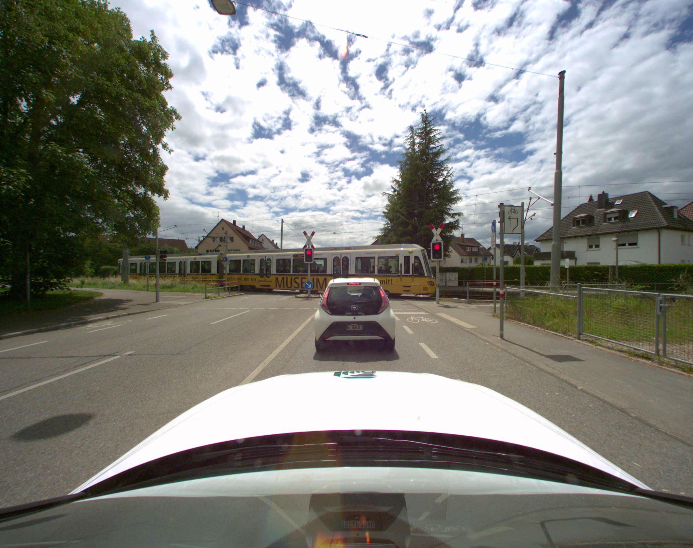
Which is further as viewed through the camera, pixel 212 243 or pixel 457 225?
pixel 212 243

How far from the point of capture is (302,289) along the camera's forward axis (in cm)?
2084

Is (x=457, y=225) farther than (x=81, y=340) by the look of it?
Yes

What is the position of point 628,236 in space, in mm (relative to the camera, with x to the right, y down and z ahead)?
(30340, -3836, 28400)

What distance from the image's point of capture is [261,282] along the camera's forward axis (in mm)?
22445

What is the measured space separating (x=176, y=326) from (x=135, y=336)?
1108 millimetres

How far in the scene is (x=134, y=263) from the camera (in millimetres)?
30564

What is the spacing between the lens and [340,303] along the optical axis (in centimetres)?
521

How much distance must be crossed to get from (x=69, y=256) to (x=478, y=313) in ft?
63.9

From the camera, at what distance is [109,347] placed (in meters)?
5.69

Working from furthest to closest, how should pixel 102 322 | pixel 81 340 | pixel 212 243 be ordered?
1. pixel 212 243
2. pixel 102 322
3. pixel 81 340

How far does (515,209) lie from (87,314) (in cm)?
1485

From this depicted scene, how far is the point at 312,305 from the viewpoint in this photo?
12901mm

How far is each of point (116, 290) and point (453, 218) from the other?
32.5m

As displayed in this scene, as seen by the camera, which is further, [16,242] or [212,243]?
[212,243]

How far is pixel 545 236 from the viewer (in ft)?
118

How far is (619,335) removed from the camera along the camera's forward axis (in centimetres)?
557

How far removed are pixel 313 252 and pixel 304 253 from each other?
3143 millimetres

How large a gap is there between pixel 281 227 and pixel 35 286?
96.6 feet

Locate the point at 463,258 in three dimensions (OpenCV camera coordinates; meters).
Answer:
(24.84, -3.07, 57.41)

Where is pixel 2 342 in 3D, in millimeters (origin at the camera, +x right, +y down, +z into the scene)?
(-8589, 1704, 6376)

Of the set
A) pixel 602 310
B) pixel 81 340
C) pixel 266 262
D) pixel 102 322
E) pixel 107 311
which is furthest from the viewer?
pixel 266 262

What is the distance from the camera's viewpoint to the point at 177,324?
818 centimetres
